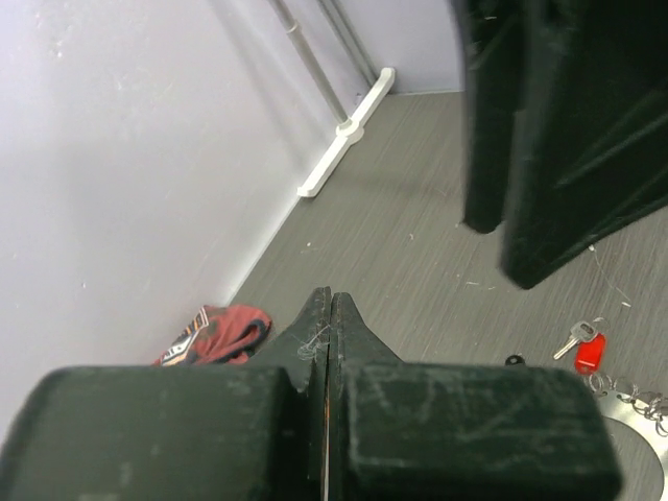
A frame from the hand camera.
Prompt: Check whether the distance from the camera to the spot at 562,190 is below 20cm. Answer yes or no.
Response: Yes

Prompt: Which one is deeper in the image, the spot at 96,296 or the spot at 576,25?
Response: The spot at 96,296

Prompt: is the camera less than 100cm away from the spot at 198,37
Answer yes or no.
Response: Yes

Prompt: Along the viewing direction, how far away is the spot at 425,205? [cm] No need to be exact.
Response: 67cm

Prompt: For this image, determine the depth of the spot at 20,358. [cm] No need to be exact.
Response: 60cm

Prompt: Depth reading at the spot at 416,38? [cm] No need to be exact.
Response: 80cm

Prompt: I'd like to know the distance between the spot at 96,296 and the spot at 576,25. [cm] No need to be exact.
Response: 73cm

